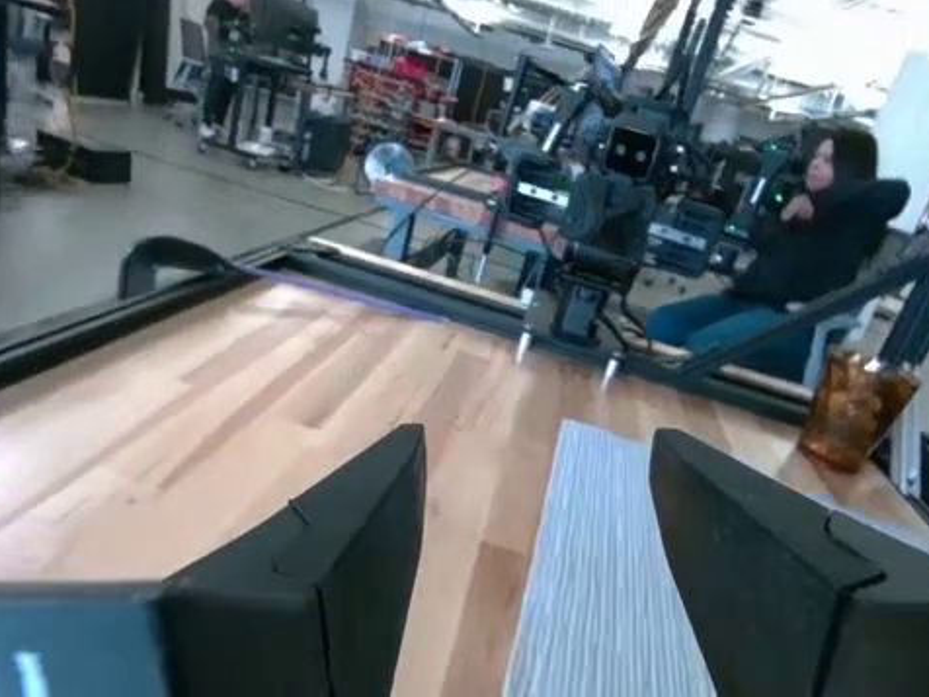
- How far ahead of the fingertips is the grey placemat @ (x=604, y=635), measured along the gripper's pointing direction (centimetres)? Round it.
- about 19 cm
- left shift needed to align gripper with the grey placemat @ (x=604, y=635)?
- no
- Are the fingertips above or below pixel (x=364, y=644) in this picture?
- above
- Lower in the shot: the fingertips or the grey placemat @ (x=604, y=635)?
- the grey placemat @ (x=604, y=635)
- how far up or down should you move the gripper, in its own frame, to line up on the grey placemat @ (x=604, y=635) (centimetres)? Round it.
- down 22 cm
